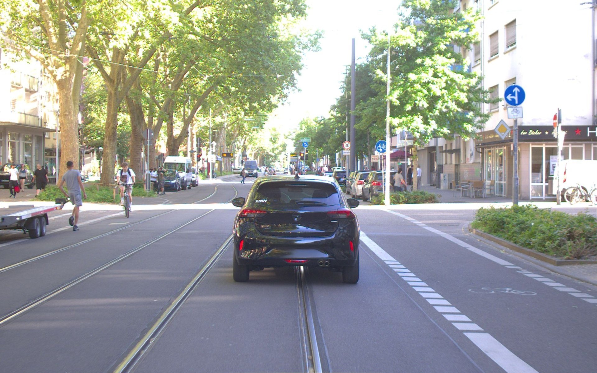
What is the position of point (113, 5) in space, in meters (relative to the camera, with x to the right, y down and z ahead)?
(-8.19, -7.86, 47.60)

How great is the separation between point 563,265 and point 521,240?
4508 millimetres

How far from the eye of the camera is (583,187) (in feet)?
145

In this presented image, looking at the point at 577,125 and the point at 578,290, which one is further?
the point at 577,125

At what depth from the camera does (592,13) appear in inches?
1912

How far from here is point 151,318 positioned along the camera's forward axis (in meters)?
10.9

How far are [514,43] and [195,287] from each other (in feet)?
136

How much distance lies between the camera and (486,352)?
30.6ft

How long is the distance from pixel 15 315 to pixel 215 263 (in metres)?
6.33

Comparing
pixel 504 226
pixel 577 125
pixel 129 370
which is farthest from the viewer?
pixel 577 125

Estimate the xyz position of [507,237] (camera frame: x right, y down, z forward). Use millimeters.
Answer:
(4798, 1237, 24258)

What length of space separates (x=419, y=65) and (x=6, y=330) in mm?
39373

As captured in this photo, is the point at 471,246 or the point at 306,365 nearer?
the point at 306,365

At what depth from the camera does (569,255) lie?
1958 centimetres

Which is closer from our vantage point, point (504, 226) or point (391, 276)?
point (391, 276)

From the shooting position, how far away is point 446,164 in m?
78.9

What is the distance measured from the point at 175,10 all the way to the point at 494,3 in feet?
59.7

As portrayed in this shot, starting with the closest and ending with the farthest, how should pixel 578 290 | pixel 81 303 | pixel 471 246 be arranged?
pixel 81 303 → pixel 578 290 → pixel 471 246

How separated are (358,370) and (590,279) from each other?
9.00 m

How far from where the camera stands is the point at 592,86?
48611 millimetres

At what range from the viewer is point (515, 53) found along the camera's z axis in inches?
2062

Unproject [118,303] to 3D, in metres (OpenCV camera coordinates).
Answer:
(-2.00, 1.35, 12.01)

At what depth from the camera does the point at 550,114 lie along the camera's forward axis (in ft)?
160
